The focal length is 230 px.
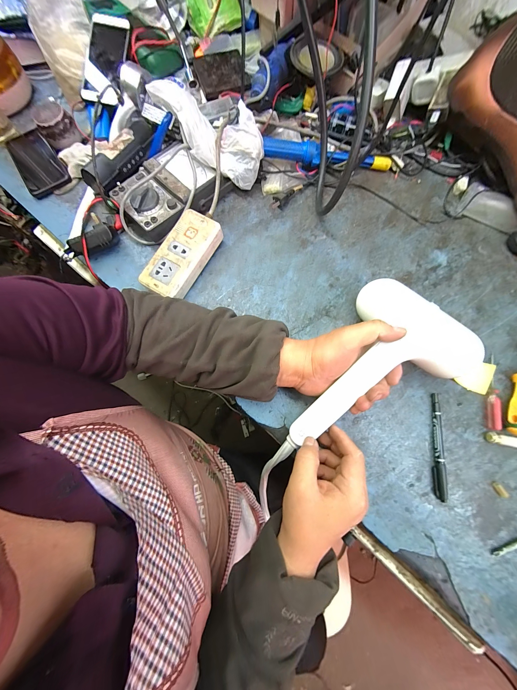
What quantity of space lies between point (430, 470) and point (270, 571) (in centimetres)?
24.4

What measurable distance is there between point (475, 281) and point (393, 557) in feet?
1.440

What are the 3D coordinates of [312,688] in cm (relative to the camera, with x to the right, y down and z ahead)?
(20.1, 128.7, 87.0)

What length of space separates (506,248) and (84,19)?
87.7 centimetres

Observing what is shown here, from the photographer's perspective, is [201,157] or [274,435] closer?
[274,435]

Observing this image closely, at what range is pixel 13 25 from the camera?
459 millimetres

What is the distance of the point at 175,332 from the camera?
28.3 centimetres

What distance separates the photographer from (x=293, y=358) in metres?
0.279

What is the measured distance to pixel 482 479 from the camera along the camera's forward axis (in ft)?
1.021

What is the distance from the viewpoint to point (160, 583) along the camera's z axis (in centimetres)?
17.9

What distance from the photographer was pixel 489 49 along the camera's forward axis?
33.7 centimetres

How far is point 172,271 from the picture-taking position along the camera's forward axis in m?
0.360

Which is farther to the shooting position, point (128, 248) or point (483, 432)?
point (128, 248)

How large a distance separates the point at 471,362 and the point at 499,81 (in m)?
0.420

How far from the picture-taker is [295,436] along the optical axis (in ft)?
0.998

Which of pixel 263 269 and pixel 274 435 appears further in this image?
pixel 263 269

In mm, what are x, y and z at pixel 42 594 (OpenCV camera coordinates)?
(-141, 163, 151)

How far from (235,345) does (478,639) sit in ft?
1.553

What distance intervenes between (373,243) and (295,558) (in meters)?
0.466

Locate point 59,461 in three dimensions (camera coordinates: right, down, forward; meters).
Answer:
(-0.146, 0.085, 0.170)

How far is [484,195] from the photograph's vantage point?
1.277ft

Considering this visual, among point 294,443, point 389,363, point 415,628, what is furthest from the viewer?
point 415,628

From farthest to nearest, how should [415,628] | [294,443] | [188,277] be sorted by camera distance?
[415,628] > [188,277] > [294,443]
